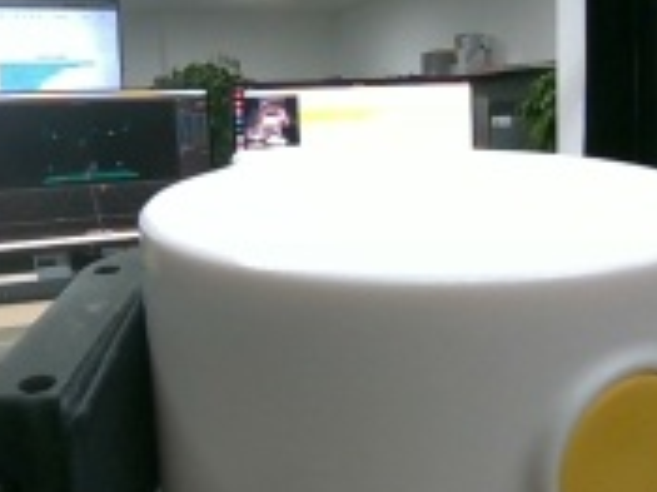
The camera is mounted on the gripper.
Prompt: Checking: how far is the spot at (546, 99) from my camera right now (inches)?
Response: 172.7 inches

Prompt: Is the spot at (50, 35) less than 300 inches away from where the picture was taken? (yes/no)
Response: yes

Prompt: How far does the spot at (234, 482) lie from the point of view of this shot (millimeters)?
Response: 68 millimeters

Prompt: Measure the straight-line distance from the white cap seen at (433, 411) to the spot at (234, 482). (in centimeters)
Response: 1.9 centimeters

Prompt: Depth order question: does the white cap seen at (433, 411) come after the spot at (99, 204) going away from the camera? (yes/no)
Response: no

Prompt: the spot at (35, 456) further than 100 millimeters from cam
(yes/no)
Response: no

